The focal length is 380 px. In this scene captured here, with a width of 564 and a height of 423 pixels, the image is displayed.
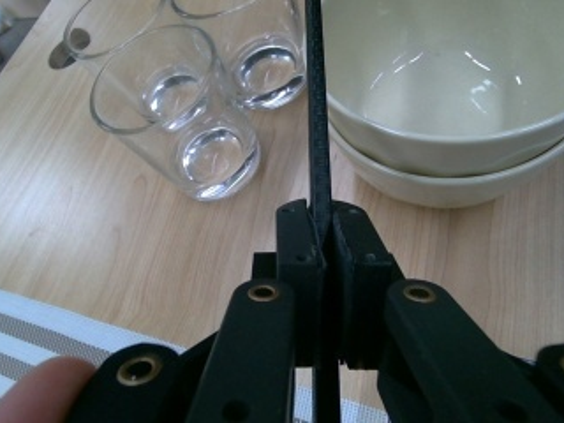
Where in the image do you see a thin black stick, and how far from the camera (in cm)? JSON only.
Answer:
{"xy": [314, 106], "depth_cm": 11.2}

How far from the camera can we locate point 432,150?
13.3 centimetres

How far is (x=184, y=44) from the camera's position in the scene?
21.5cm

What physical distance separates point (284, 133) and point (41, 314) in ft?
0.671

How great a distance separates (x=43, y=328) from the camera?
24.9cm

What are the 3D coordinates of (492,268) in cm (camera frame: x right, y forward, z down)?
(10.5, 18.9, 2.8)

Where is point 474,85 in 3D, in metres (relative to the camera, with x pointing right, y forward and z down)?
(0.102, 0.201, -0.067)

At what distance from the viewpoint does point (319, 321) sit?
0.080 meters

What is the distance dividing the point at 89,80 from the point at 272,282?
360 mm

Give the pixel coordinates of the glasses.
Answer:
[173,110]

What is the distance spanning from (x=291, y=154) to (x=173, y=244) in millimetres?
97

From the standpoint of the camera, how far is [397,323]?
67 millimetres

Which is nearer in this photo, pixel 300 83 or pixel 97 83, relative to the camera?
pixel 97 83

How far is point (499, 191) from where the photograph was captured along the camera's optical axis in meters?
0.161

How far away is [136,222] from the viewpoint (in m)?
0.265

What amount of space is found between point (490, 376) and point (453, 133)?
0.166m

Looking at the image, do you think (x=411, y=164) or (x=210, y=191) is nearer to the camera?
(x=411, y=164)

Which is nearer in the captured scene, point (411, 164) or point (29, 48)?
point (411, 164)

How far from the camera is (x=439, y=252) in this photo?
199mm
